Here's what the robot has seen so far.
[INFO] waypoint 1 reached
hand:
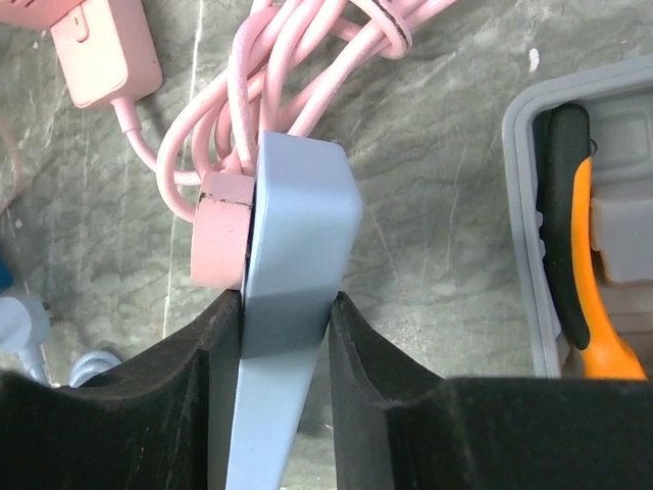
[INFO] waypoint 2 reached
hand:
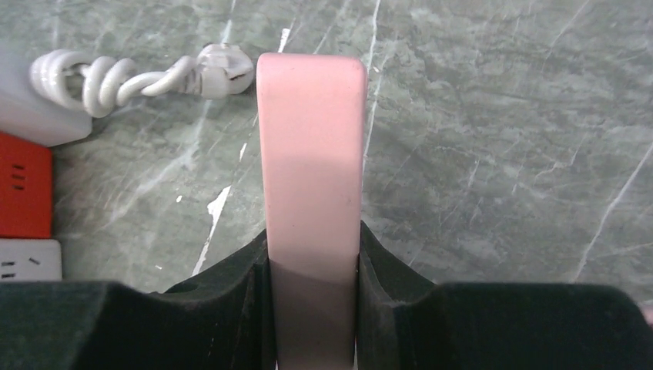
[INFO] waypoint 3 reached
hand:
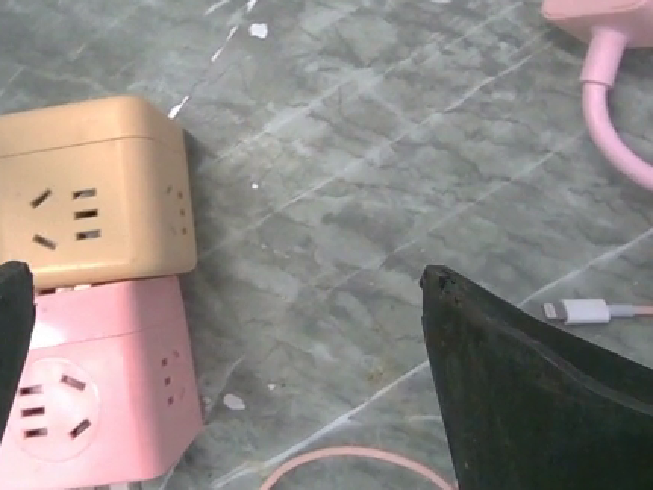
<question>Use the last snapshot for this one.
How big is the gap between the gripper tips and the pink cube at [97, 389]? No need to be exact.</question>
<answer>I estimate 7 centimetres.</answer>
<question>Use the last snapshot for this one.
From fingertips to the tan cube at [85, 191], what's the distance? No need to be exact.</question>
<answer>7 centimetres in a straight line.</answer>
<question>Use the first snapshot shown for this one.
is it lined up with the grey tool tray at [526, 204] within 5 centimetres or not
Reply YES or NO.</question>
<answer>NO</answer>
